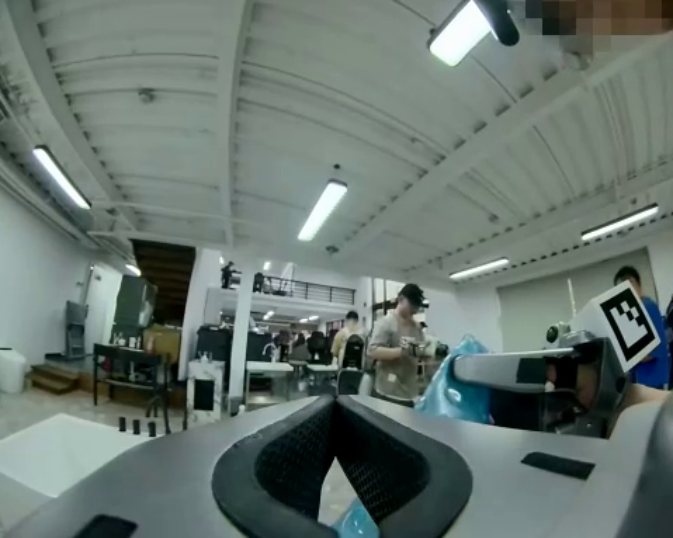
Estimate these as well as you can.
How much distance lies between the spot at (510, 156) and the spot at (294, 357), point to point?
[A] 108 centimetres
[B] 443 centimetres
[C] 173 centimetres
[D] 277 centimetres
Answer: [B] 443 centimetres
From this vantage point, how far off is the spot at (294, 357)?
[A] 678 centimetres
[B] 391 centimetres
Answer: [B] 391 centimetres
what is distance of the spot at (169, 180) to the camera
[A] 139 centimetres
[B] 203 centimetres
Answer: [B] 203 centimetres
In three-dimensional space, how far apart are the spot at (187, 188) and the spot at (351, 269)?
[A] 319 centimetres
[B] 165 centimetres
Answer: [A] 319 centimetres
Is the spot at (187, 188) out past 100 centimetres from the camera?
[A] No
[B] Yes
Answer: [B] Yes
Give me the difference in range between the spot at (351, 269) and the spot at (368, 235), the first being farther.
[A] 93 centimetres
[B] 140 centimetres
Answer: [B] 140 centimetres
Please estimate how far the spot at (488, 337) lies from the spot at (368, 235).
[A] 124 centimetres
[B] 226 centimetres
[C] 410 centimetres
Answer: [C] 410 centimetres
